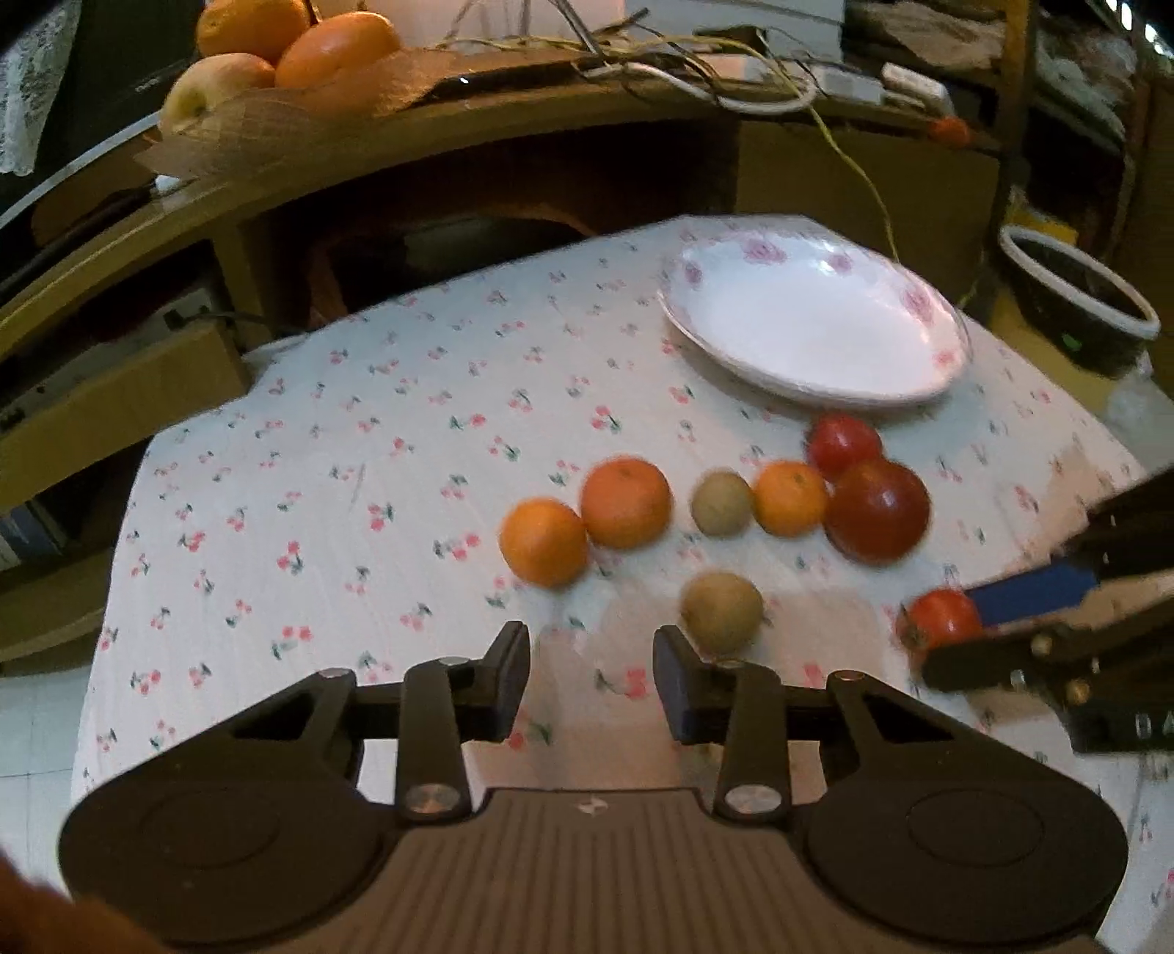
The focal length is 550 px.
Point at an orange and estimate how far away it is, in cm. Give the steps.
Position in the image: (625, 501)
Endpoints: (626, 456), (626, 549)
Apparent size = 549 − 456 = 93 px
Physical size ≈ 3.4 cm
Depth = focal length × physical size ÷ apparent size = 550 × 3.4 ÷ 93 = 20.1 cm
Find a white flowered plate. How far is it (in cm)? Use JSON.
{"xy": [817, 319], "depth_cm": 29.4}
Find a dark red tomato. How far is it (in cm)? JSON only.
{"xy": [878, 511], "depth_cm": 17.4}
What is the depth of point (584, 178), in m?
0.428
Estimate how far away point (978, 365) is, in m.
0.273
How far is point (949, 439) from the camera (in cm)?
23.5
